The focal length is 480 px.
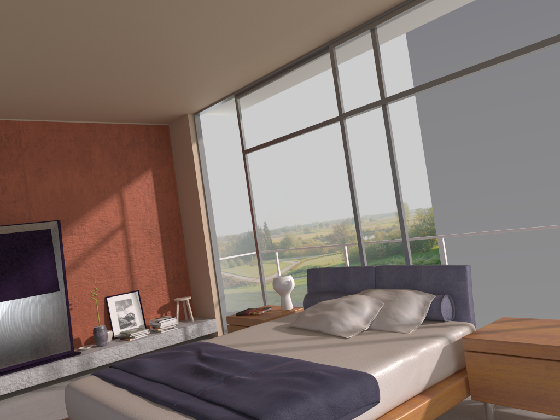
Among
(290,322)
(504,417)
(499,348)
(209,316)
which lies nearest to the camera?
(499,348)

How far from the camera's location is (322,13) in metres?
4.16

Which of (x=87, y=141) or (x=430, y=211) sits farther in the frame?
(x=430, y=211)

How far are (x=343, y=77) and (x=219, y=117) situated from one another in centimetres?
644

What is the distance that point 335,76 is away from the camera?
15.8 feet

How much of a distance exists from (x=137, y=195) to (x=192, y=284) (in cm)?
151

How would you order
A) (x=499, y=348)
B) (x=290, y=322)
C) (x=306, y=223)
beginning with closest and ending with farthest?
1. (x=499, y=348)
2. (x=290, y=322)
3. (x=306, y=223)

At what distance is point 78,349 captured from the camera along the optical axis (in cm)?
591

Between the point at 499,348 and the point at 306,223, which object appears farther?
the point at 306,223

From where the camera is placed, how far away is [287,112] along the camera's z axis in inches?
941

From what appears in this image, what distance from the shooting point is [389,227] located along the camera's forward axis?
23745mm

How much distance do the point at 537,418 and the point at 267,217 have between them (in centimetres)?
2084

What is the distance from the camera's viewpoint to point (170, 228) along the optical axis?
7.07 metres

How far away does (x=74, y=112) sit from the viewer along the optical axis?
5.98 meters

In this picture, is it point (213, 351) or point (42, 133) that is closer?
point (213, 351)

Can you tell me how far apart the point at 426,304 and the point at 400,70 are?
22.5m

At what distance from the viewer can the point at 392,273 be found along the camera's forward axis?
397 centimetres

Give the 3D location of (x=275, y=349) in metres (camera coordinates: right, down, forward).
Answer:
(-0.03, 0.96, 3.36)

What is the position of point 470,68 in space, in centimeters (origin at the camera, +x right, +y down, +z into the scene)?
(148, -110, 376)

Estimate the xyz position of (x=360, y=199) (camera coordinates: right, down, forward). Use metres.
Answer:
(3.93, -0.50, 23.78)

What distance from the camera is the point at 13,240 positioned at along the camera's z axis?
5385 mm

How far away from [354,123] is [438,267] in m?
21.0

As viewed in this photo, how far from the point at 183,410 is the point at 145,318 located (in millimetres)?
4551
